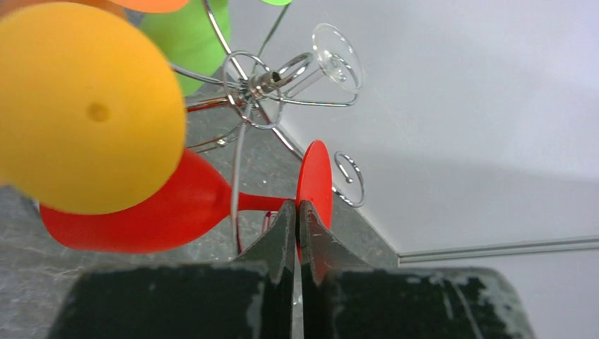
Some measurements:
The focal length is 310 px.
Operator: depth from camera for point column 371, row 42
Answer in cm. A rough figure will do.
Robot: I'd say 56 cm.
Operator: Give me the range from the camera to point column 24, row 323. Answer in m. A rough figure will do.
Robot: It's 0.32 m away.
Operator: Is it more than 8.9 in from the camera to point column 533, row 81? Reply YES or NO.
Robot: YES
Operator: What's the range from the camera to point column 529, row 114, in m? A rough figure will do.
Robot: It's roughly 0.59 m from the lens.
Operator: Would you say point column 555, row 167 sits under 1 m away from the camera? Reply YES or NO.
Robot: YES
